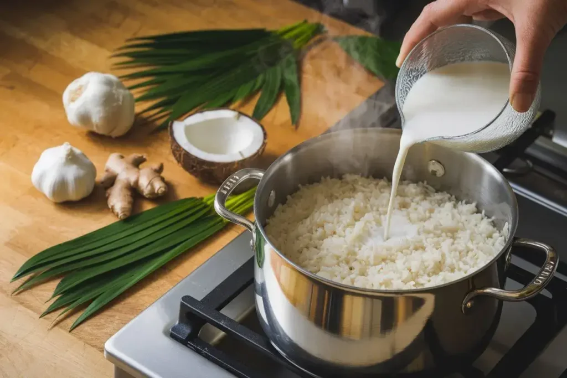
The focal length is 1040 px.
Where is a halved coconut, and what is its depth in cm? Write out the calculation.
Position in the image: (216, 143)
Opposite edges: (171, 147), (264, 139)
Size in pixels = √((264 - 171)² + (147 - 139)²) = 93 px
Real size ≈ 10.9 cm
Distance = focal length × real size / size in pixels = 1040 × 10.9 / 93 = 121.9 cm
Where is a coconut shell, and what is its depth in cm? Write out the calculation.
Position in the image: (212, 167)
Opposite edges: (177, 161), (261, 155)
Size in pixels = √((261 - 177)² + (161 - 155)²) = 84 px
Real size ≈ 9.5 cm
Distance = focal length × real size / size in pixels = 1040 × 9.5 / 84 = 117.6 cm
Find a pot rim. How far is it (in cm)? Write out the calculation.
Position in the image: (378, 290)
Opposite edges: (256, 207), (514, 229)
Size in pixels = √((514 - 256)² + (229 - 207)²) = 259 px
Real size ≈ 22.8 cm
Distance = focal length × real size / size in pixels = 1040 × 22.8 / 259 = 91.6 cm
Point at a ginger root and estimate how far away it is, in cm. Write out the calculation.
Position in the image: (130, 181)
Opposite edges: (106, 193), (163, 167)
Size in pixels = √((163 - 106)² + (193 - 167)²) = 63 px
Real size ≈ 7.0 cm
Distance = focal length × real size / size in pixels = 1040 × 7.0 / 63 = 115.6 cm
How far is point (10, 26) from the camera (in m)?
1.412
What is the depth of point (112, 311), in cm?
103.7
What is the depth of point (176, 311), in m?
1.001
